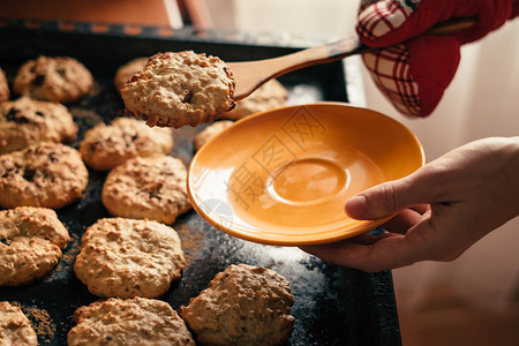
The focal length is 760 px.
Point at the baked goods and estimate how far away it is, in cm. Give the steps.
Location: (180, 90)
Edges: (122, 96), (234, 83)
Span in the image = sqrt((234 - 122)^2 + (96 - 83)^2) = 113 px
Physical span: about 7.0 cm
Depth = focal length * physical span / span in the image = 760 * 7.0 / 113 = 47.1 cm
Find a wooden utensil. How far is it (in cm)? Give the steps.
Location: (314, 55)
Edges: (235, 79), (473, 19)
Span in the image = sqrt((473 - 235)^2 + (79 - 19)^2) = 245 px
Physical span: about 16.4 cm
Depth = focal length * physical span / span in the image = 760 * 16.4 / 245 = 50.9 cm
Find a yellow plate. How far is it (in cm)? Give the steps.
Location: (298, 172)
Edges: (189, 197), (420, 144)
Span in the image = sqrt((420 - 189)^2 + (197 - 144)^2) = 237 px
Physical span: about 16.4 cm
Depth = focal length * physical span / span in the image = 760 * 16.4 / 237 = 52.6 cm
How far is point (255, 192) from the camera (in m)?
0.517
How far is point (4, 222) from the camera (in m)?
0.535
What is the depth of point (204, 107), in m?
0.468
